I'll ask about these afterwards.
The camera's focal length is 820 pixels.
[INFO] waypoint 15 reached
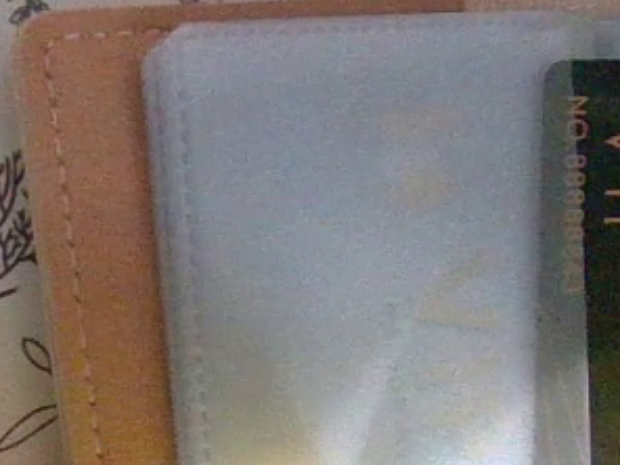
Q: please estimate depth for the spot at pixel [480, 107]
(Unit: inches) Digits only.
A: 3.9
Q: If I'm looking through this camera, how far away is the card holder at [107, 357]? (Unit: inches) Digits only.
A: 3.5
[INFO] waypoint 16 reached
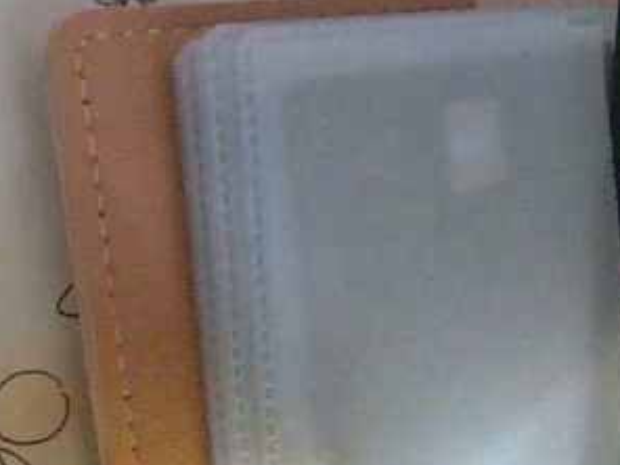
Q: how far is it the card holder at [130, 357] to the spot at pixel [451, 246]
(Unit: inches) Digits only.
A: 1.6
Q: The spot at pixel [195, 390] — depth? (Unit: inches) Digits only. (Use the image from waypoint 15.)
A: 3.6
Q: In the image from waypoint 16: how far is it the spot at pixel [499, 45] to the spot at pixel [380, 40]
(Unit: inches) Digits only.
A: 0.7
